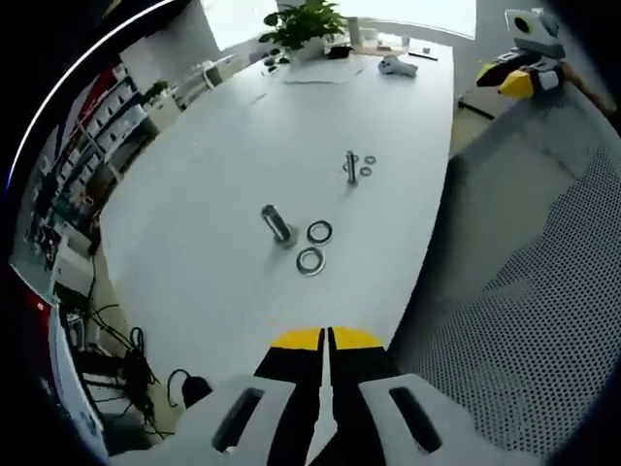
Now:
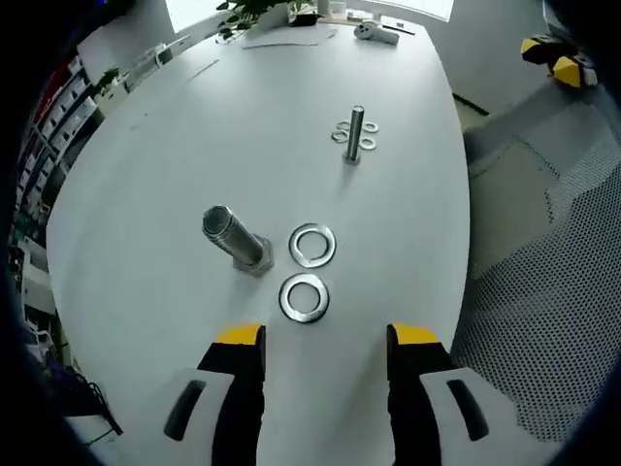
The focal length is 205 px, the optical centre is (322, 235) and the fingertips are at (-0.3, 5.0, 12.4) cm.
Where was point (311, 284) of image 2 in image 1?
[316, 253]
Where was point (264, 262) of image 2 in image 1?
[290, 241]
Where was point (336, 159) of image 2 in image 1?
[343, 181]
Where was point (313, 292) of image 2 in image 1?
[317, 258]
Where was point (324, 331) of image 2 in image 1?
[320, 281]
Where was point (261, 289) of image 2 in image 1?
[287, 255]
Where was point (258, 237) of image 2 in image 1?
[289, 225]
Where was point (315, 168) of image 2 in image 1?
[329, 187]
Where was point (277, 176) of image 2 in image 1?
[305, 191]
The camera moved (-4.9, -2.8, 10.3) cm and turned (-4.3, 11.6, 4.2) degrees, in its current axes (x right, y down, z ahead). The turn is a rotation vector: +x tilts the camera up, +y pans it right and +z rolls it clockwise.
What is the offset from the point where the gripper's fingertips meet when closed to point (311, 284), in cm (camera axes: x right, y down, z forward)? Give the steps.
In image 1: (316, 253)
Lens distortion: small
Corrected for the turn = (316, 253) rotated by (4.3, -11.6, -4.2) degrees = (275, 240)
Disparity in y = 240 - 284 = -44 px
Pixels from centre = 240 - 235 = 5 px
Depth = (focal length * move down - pixels from centre * move ahead) / disparity = (205 * (-2.8) - 5 * 10.3) / (-44) = (-574 - 51.5) / (-44) = -625.5 / (-44) = 14.2 cm
Right of the camera = (x - centre x) * depth / focal length = (311 - 322) * 14.2 / 205 = -0.8 cm
Down from the camera = (y - centre y) * depth / focal length = (284 - 235) * 14.2 / 205 = 3.4 cm
From the fingertips = (right, down, depth) - fingertips = (-0.8, 3.4, 14.2) - (-0.3, 5.0, 12.4) = (-0.5, -1.6, 1.8) cm
Between the fingers? no
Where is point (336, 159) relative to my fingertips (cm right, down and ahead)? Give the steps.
In image 1: (343, 181)
Lens distortion: small
Corrected for the turn = (343, 181) rotated by (4.3, -11.6, -4.2) degrees = (297, 164)
Disparity in x = 297 - 336 = -39 px
Pixels from centre = 297 - 322 = -25 px
Depth = (focal length * move right - pixels from centre * move ahead) / disparity = (205 * (-4.9) - (-25) * 10.3) / (-39) = (-1004.5 - (-257.5)) / (-39) = -747 / (-39) = 19.2 cm
Right of the camera ~ 1.3 cm
Down from the camera ~ -7.5 cm
From the fingertips = (right, down, depth) - fingertips = (1.3, -7.5, 19.2) - (-0.3, 5.0, 12.4) = (1.6, -12.5, 6.8) cm
Between the fingers? no
